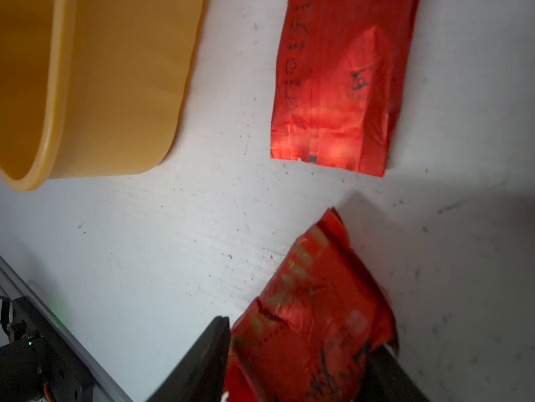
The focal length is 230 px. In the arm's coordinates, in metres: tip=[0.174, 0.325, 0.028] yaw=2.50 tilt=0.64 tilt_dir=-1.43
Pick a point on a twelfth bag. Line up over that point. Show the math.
Twelfth bag: at (314, 305)
Going straight down, the gripper lands at: (286, 327)
Offset right in the picture ≈ 0.017 m
Offset up in the picture ≈ 0.016 m
Picture right, in the arm's axes = (cos(yaw), sin(yaw)) = (cos(2.50), sin(2.50)) = (-0.801, 0.598)
Picture up, in the arm's axes = (-sin(yaw), cos(yaw)) = (-0.598, -0.801)
Move = offset right × picture right + offset up × picture up = 0.017 × (-0.801, 0.598) + 0.016 × (-0.598, -0.801) = (-0.023, -0.003) m
Target = tip + move = (0.174, 0.325) + (-0.023, -0.003) = (0.151, 0.322) m
Distance to move = √((-0.023)² + (-0.003)²) = 0.023 m
Lined up before the move (within 0.02 m)? 0.023 ≥ 0.02, so no
